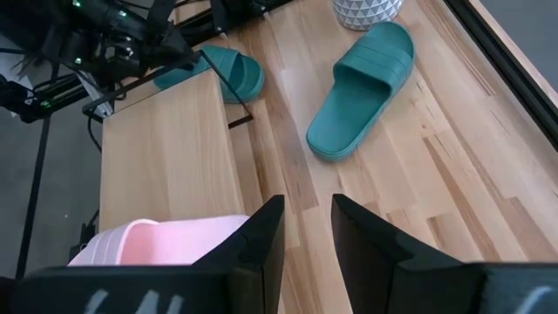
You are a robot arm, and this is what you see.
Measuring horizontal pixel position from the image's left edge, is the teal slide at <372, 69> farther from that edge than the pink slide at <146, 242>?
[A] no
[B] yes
B
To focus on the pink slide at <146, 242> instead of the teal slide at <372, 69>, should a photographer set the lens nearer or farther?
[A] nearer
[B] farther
A
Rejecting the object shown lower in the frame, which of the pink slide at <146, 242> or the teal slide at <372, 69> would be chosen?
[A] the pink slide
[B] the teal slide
B
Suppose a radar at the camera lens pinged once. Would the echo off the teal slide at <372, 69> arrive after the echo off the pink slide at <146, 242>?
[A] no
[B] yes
B
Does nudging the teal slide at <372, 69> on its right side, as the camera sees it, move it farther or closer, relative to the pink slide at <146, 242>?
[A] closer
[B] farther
A
